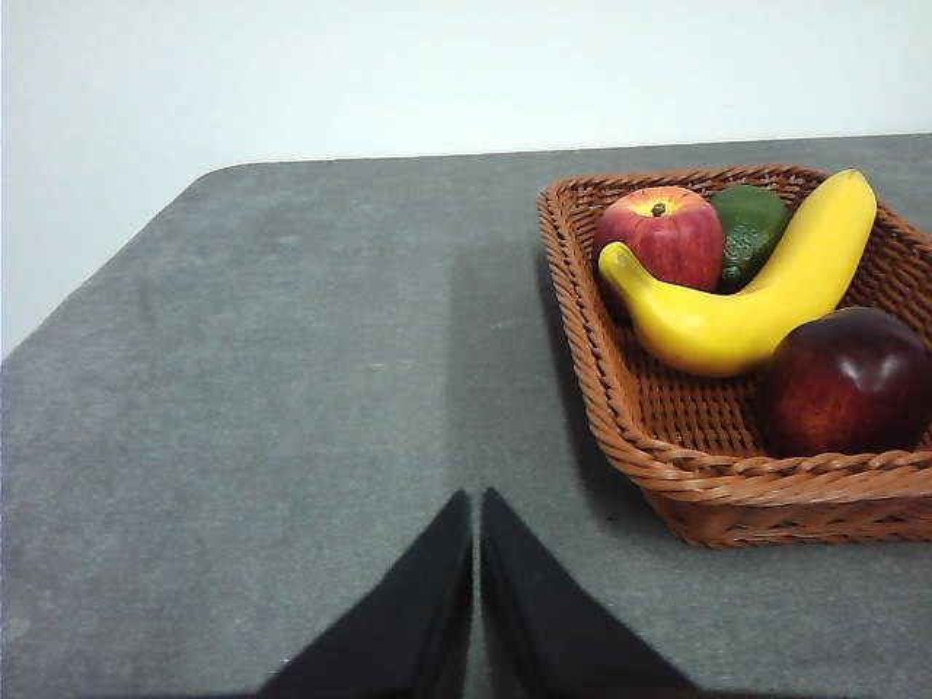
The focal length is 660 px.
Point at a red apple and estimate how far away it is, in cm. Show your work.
Position in the image: (667, 224)
Edges: (598, 220), (723, 244)
Size in the image = √((723 − 598)² + (244 − 220)²) = 127 px
Real size ≈ 6.5 cm
Distance = focal length × real size ÷ size in the image = 660 × 6.5 ÷ 127 = 33.8 cm
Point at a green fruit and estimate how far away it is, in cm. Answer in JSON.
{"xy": [755, 214], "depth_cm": 37.8}
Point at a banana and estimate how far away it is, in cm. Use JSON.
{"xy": [707, 334], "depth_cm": 29.6}
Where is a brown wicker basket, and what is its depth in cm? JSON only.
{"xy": [680, 433], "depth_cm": 29.9}
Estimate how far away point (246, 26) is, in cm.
62.1
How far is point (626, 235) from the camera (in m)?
0.342
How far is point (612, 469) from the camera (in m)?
0.291
